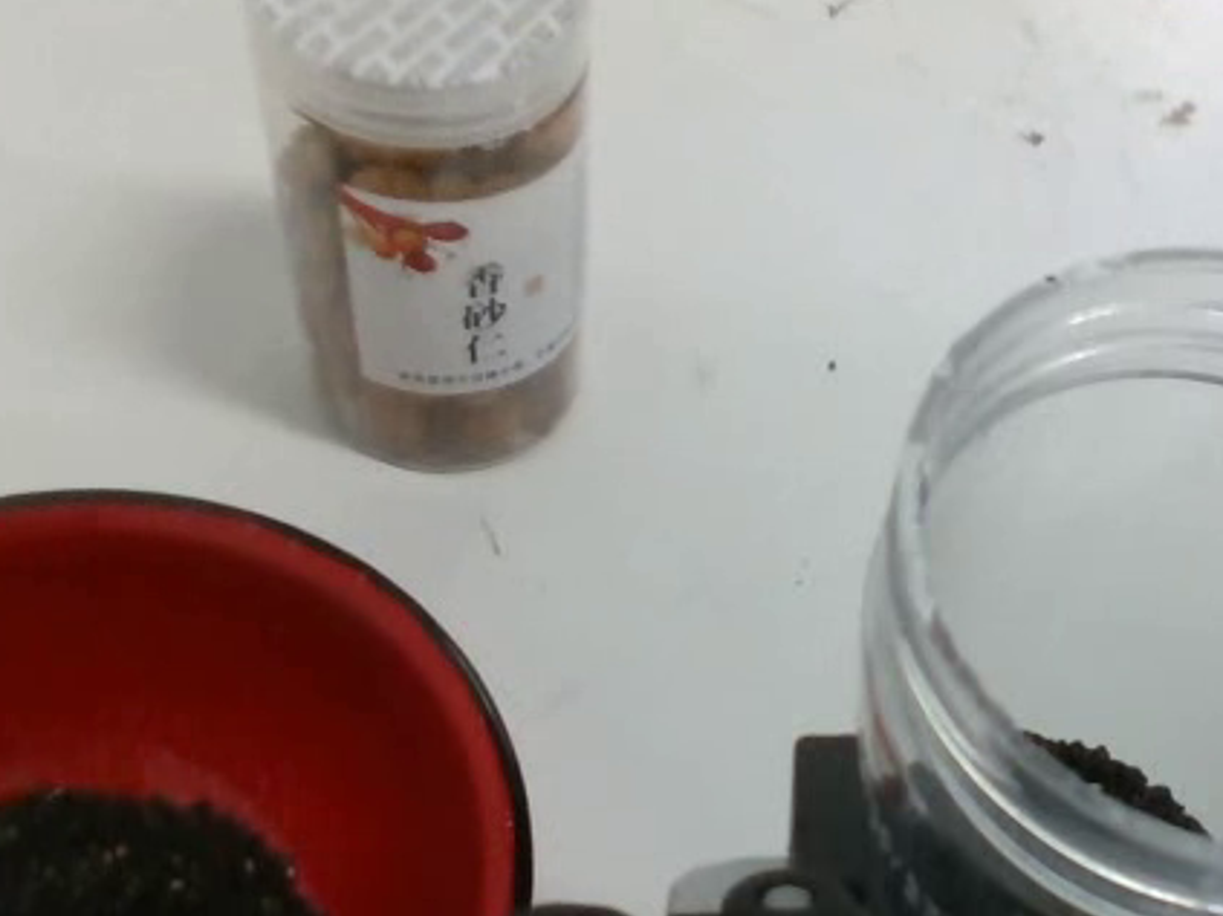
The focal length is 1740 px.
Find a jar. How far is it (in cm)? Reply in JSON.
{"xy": [423, 56], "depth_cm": 31.5}
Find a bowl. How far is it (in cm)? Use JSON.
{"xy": [122, 642], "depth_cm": 34.3}
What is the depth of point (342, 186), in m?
0.336
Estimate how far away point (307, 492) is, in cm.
40.5
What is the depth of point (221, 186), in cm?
44.7
